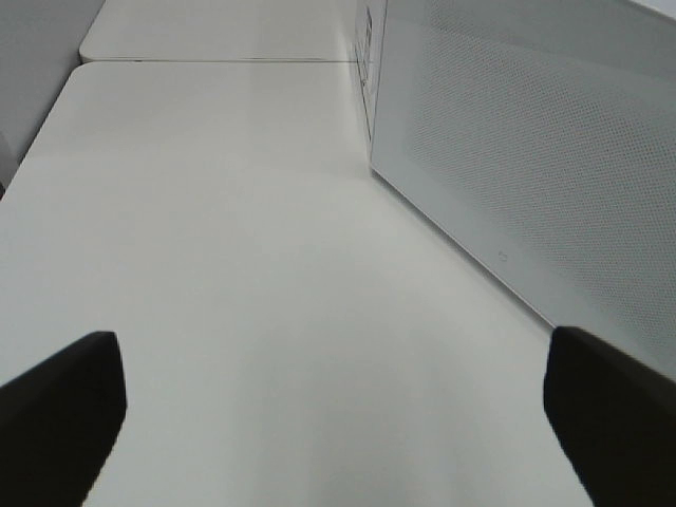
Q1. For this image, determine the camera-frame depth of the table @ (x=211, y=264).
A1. Estimated at 0.412 meters.

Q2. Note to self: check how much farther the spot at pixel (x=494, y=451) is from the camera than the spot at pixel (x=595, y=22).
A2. It's 0.057 meters deeper.

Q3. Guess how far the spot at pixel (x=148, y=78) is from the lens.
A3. About 0.608 meters.

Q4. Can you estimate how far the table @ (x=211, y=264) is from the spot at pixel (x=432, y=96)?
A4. Around 0.210 meters.

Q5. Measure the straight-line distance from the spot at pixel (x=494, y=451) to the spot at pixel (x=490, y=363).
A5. Just about 0.058 meters.

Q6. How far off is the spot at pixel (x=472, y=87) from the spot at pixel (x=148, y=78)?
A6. I'd say 0.417 meters.

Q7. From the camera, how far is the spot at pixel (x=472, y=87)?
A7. I'd say 0.336 meters.

